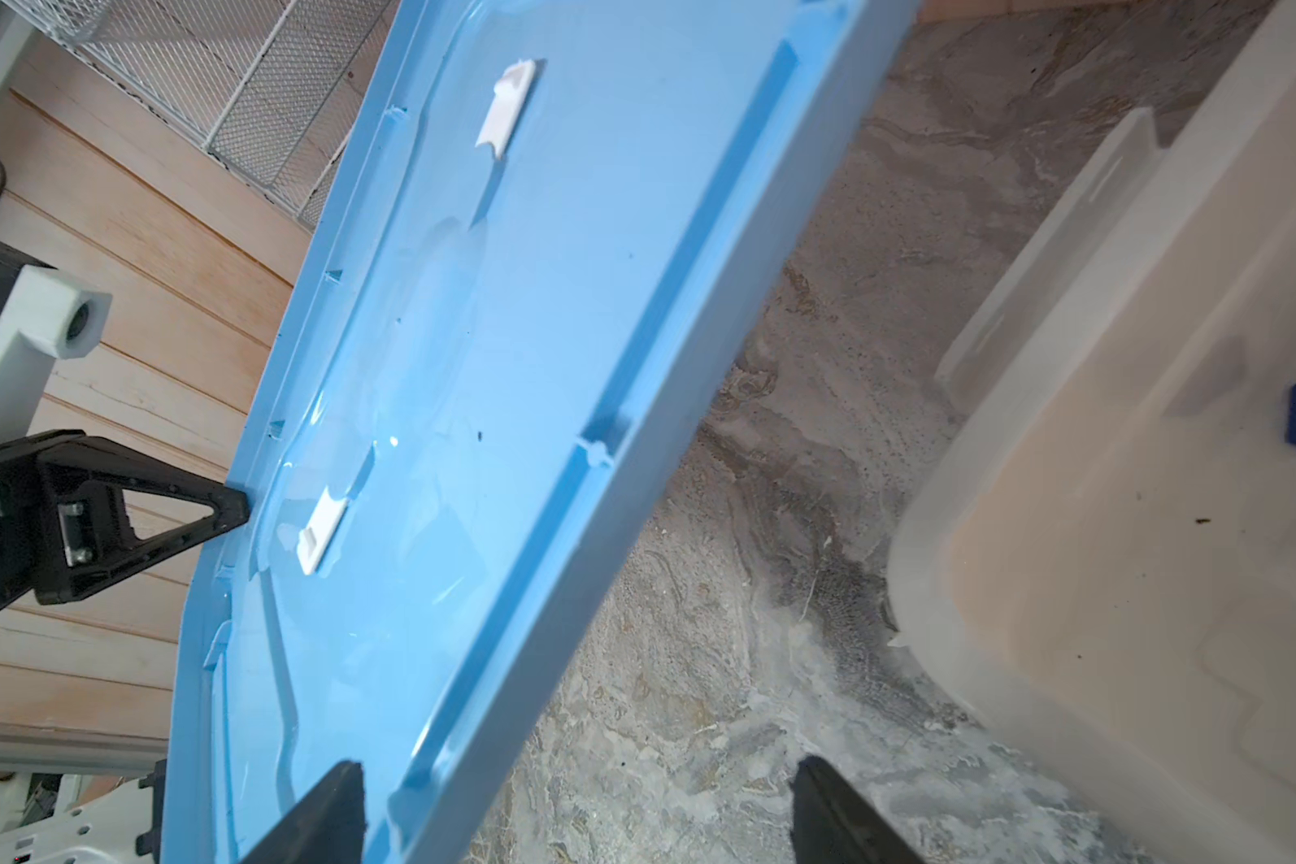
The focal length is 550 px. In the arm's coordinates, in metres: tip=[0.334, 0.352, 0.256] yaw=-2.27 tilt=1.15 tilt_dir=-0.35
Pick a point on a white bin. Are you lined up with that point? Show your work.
White bin: at (1142, 566)
Where the gripper would land if lowered vertically: (879, 820)
Gap right in the image: about 0.128 m
Gap up in the image: about 0.083 m
Image right, in the arm's axes = (cos(yaw), sin(yaw)) = (cos(-2.27), sin(-2.27)) = (-0.644, -0.765)
Image up, in the arm's axes = (-sin(yaw), cos(yaw)) = (0.765, -0.644)
Move = gap right * image right + gap up * image up = 0.128 * (-0.644, -0.765) + 0.083 * (0.765, -0.644) = (-0.019, -0.151) m
Goal = tip + move = (0.334, 0.352) + (-0.019, -0.151) = (0.315, 0.201) m
Distance to move = sqrt((-0.019)^2 + (-0.151)^2) = 0.152 m
Lined up (within 0.02 m)? 0.152 >= 0.02, so no
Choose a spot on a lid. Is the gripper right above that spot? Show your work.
Lid: at (589, 160)
Where the gripper would land if lowered vertically: (879, 820)
Gap right in the image: about 0.028 m (measured parallel to the ground, though from here the point appears left of the landing spot)
Gap up in the image: about 0.111 m
Image right, in the arm's axes = (cos(yaw), sin(yaw)) = (cos(-2.27), sin(-2.27)) = (-0.644, -0.765)
Image up, in the arm's axes = (-sin(yaw), cos(yaw)) = (0.765, -0.644)
Move = gap right * image right + gap up * image up = 0.028 * (-0.644, -0.765) + 0.111 * (0.765, -0.644) = (0.067, -0.093) m
Goal = tip + move = (0.334, 0.352) + (0.067, -0.093) = (0.401, 0.259) m
Distance to move = sqrt(0.067^2 + (-0.093)^2) = 0.115 m
Lined up (within 0.02 m)? 0.115 >= 0.02, so no
